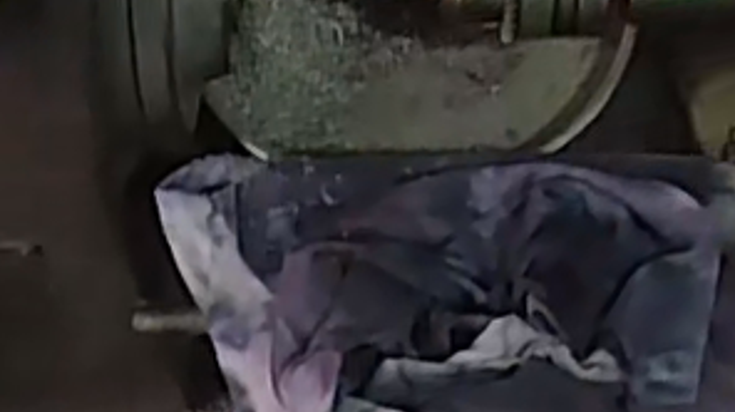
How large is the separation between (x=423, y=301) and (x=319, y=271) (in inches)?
1.09

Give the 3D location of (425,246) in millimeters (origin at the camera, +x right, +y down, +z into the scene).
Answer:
(15, 11, 363)

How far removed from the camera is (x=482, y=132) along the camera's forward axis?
44.5 centimetres

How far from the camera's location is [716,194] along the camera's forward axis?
1.242ft

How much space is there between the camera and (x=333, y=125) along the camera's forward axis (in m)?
0.442

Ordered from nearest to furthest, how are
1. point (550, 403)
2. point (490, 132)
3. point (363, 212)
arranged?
1. point (550, 403)
2. point (363, 212)
3. point (490, 132)

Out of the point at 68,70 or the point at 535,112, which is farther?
the point at 535,112

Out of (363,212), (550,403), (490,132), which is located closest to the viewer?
(550,403)

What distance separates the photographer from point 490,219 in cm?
36.5

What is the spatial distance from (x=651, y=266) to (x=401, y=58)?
13.1cm

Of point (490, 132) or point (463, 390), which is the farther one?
point (490, 132)

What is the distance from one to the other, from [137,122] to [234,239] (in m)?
0.041

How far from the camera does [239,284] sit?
1.233 ft

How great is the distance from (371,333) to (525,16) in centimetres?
10.4

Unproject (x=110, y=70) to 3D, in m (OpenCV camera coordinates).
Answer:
(-0.067, -0.035, 0.361)

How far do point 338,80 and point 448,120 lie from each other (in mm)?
37

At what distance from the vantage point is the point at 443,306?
35.5cm

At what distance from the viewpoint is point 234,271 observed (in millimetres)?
377

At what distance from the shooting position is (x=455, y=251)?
1.188 ft

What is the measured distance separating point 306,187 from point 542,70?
109 millimetres

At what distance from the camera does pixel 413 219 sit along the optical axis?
36.5 cm

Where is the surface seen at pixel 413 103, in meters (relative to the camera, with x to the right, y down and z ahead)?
(0.015, -0.033, 0.448)
